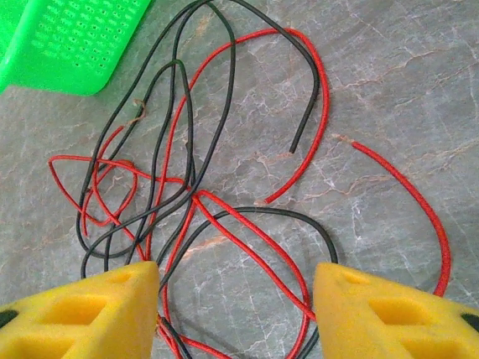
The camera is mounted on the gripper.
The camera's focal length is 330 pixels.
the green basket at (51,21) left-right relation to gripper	left
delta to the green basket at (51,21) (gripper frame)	left by 140 mm / up by 56 mm / forward by 195 mm
